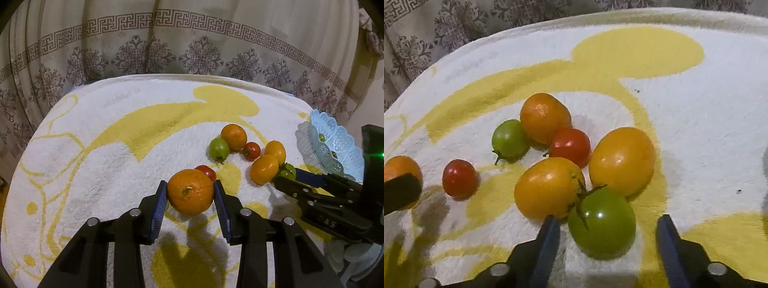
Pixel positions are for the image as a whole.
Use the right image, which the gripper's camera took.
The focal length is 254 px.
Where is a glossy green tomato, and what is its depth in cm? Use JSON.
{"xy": [602, 223], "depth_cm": 11.1}
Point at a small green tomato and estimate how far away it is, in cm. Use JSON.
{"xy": [509, 140], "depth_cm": 17.3}
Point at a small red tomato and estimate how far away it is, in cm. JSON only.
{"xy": [570, 146], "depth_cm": 15.7}
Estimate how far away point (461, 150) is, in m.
0.199
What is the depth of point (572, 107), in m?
0.208
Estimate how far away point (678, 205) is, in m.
0.138
